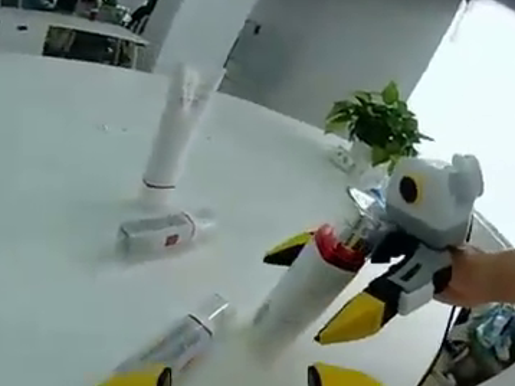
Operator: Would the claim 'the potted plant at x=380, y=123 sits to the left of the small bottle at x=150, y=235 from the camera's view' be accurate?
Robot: no
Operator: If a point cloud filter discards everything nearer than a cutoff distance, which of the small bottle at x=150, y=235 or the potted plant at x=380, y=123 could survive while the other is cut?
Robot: the potted plant
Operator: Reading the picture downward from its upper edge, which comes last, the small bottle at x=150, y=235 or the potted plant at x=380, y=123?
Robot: the small bottle
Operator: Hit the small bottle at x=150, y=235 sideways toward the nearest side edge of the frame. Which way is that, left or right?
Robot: left
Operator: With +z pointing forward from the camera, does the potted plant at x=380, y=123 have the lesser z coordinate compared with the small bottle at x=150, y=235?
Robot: no
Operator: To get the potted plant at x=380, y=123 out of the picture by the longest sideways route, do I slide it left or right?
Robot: left
